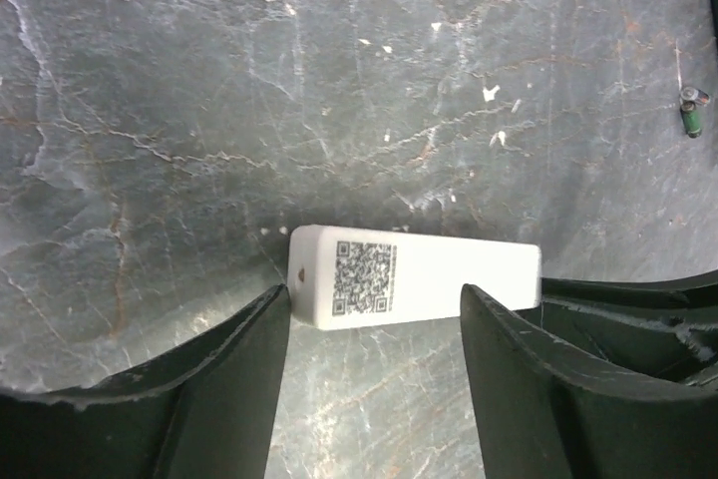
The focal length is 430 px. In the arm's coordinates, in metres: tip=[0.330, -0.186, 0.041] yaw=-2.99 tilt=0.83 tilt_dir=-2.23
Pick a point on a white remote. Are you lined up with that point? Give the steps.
White remote: pixel (371, 278)
Going straight down, the gripper lands at: (365, 289)
Error right in the image ≈ 0.003 m
Error up in the image ≈ 0.003 m
Image right, in the arm's axes = (cos(yaw), sin(yaw)) = (cos(-2.99), sin(-2.99)) = (-0.989, -0.151)
Image up, in the arm's axes = (-sin(yaw), cos(yaw)) = (0.151, -0.989)
Move = error right × image right + error up × image up = 0.003 × (-0.989, -0.151) + 0.003 × (0.151, -0.989) = (-0.003, -0.003) m
New position = tip + move = (0.330, -0.186) + (-0.003, -0.003) = (0.327, -0.189) m
Length of the move = √((-0.003)² + (-0.003)²) = 0.004 m
Lined up (within 0.02 m)? 0.004 < 0.02, so yes
